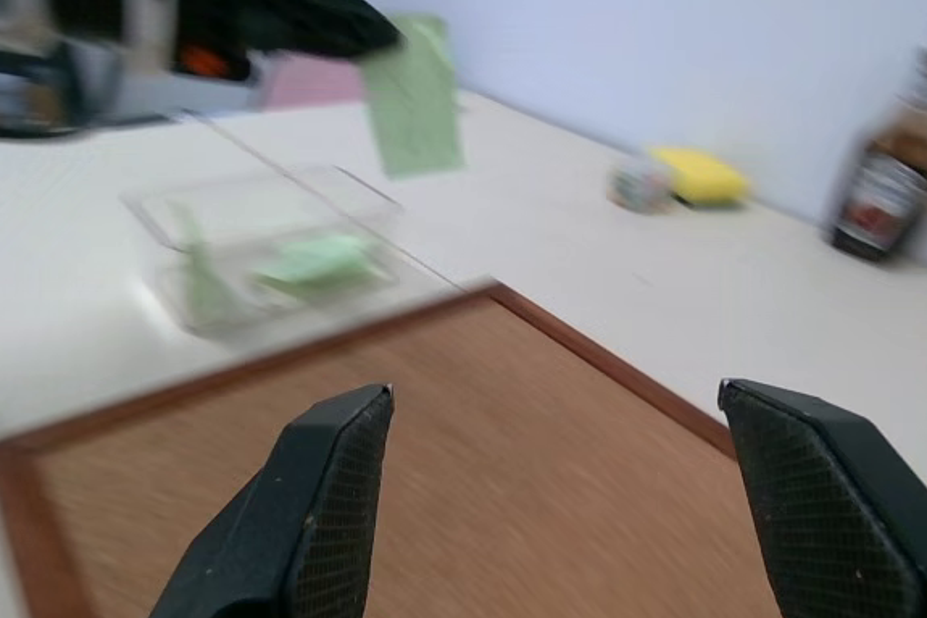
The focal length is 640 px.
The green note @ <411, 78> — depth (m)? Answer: 0.310 m
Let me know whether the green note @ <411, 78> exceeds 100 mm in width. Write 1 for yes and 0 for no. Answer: 0
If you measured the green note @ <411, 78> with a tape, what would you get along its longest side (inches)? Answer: 3.0 in
